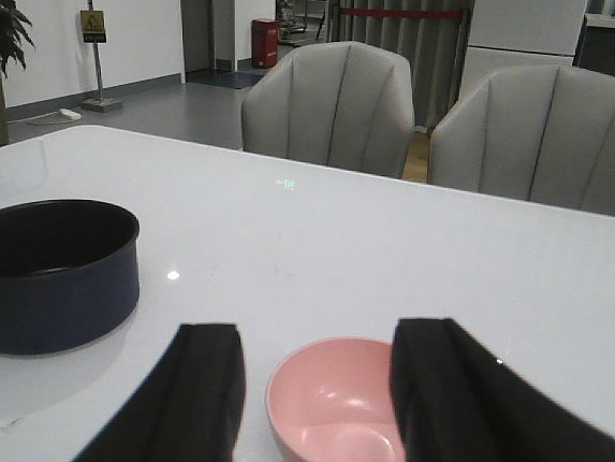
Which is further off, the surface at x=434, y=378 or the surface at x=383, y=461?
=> The surface at x=383, y=461
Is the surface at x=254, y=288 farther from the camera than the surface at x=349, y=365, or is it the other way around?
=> The surface at x=254, y=288
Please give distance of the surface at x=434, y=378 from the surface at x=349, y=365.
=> Approximately 0.34 m
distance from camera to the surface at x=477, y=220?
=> Approximately 0.80 m
